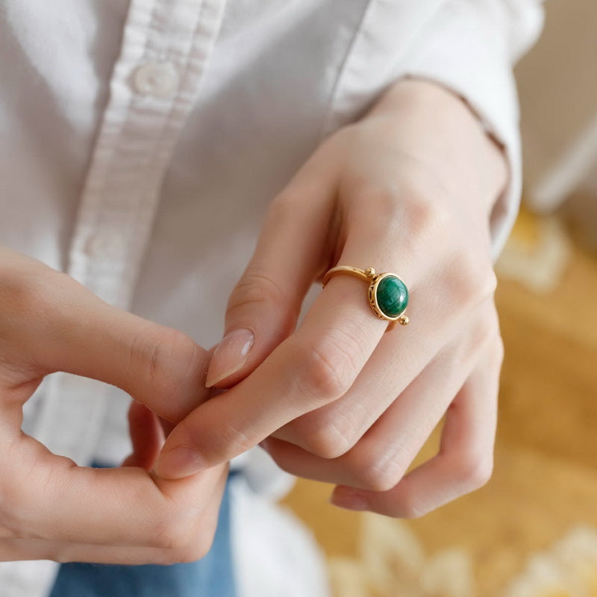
**What's the depth to point (133, 5)?**
around 27 cm

**What's the depth to the oval cabochon gemstone at (392, 295)?**
around 24 cm

**What's the depth to the gold ring at (379, 292)?**
around 24 cm

**What's the depth to point (178, 367)?**
around 25 cm

**What's the depth to point (248, 50)?**
around 30 cm

**What's the depth to point (6, 174)?**
around 30 cm

**Could you tell me how far apart point (6, 174) and point (178, 367) really are?**
around 9 cm

